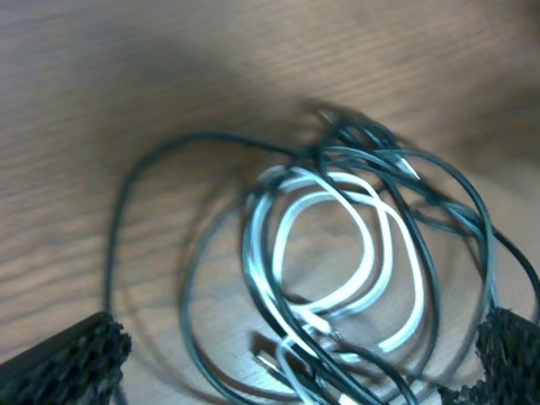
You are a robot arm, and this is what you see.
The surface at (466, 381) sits 224 millimeters from the camera.
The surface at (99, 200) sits 215 millimeters from the camera.
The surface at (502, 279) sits 234 millimeters from the camera.
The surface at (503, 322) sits 79 millimeters from the camera.
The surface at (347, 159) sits 227 millimeters from the camera.
